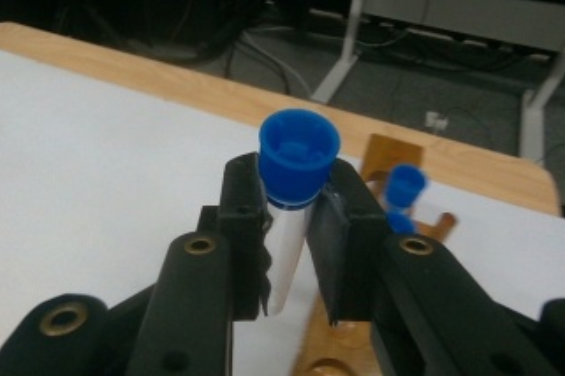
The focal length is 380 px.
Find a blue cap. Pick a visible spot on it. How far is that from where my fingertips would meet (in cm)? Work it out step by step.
Where the fingertips would meet: pixel (277, 188), depth ~ 11.2 cm
Blue cap: pixel (298, 136), depth ~ 7.3 cm
Ahead = object depth - fingertip depth = 7.3 - 11.2 = -3.9 cm
Right of the fingertips ~ 0.1 cm
Down from the fingertips ~ -1.2 cm
Distance = sqrt(ahead**2 + right**2 + down**2) = sqrt((-3.9)**2 + 0.1**2 + (-1.2)**2) = 4.1 cm
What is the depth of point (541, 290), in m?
0.268
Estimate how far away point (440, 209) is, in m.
0.321
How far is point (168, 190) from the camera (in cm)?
33.4
